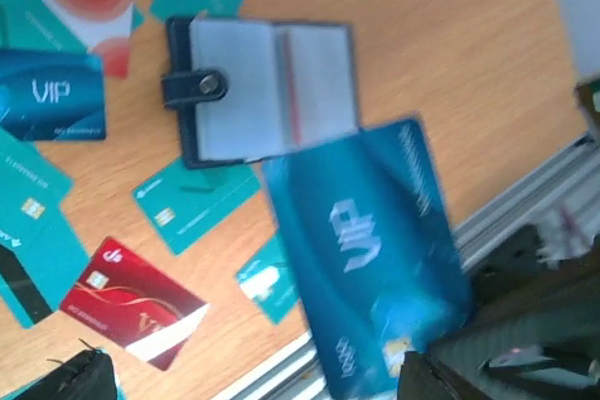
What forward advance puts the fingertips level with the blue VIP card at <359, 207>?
About 6.6 centimetres

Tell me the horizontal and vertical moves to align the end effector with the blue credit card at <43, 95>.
13.0 centimetres to the left and 0.3 centimetres up

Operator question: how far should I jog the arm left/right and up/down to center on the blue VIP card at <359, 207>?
3.1 centimetres to the right and 0.5 centimetres up

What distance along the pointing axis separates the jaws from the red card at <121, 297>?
About 18.8 centimetres

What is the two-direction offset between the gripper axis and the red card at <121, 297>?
8.9 centimetres to the left and 12.1 centimetres down

